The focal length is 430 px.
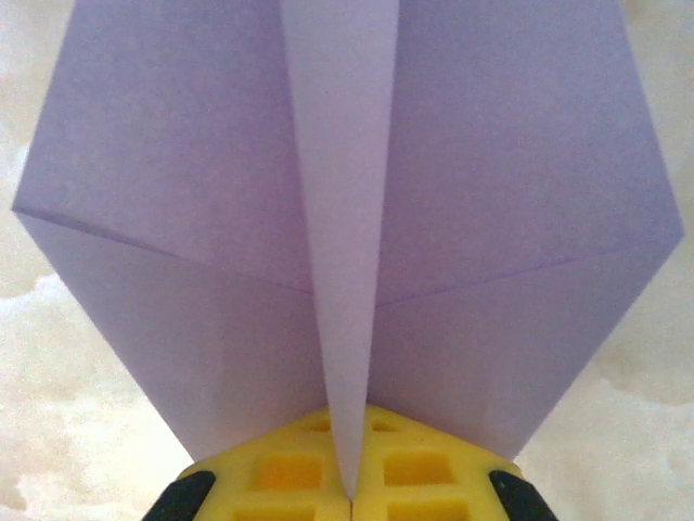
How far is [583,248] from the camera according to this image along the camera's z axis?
0.272 feet

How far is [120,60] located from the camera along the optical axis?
0.264 feet

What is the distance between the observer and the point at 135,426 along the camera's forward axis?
0.098 metres

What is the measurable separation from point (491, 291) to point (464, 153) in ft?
0.091

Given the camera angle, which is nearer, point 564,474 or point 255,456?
point 255,456

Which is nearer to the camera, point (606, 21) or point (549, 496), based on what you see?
point (606, 21)

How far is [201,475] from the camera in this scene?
63 mm

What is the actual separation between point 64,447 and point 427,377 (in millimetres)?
86

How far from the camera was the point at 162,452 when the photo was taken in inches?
3.89

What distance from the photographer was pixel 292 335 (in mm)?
89

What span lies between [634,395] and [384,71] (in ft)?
0.283

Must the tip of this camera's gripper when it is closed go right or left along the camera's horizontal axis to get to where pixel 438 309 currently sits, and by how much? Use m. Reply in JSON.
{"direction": "right", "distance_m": 0.018}

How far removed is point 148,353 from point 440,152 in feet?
0.245

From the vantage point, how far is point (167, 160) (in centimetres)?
8.3

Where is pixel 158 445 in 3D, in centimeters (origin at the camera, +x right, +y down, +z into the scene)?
(-4.4, 4.2, 9.9)

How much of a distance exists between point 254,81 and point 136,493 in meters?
0.098

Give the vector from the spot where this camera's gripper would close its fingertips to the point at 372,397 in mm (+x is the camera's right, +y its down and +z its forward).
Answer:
(5, -7, -2)

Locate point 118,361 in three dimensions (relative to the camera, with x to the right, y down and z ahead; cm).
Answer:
(-5.1, 2.2, 9.4)

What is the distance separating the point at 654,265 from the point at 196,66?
9.8cm

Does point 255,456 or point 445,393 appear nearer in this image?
point 255,456

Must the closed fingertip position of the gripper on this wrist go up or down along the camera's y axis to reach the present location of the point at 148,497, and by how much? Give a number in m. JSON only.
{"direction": "down", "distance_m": 0.021}

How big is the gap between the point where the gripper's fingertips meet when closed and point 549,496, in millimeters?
50

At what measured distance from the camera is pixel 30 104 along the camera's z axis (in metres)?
0.083

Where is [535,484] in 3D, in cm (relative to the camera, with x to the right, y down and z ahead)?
(4.3, 5.1, 9.8)

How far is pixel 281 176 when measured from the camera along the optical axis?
83mm
